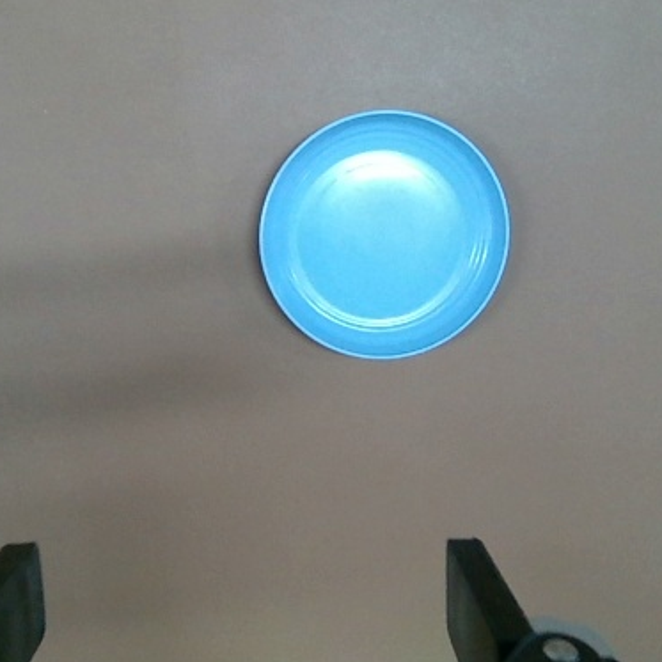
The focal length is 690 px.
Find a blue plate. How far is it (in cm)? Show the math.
Location: (384, 222)
Endpoints: (260, 234), (508, 234)
Apparent size = 508 − 260 = 248 px
True size ≈ 19.7 cm
Distance = focal length × true size ÷ apparent size = 690 × 19.7 ÷ 248 = 54.8 cm
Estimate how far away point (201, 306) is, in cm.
57.7
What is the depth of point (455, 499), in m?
0.616
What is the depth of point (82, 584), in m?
0.635
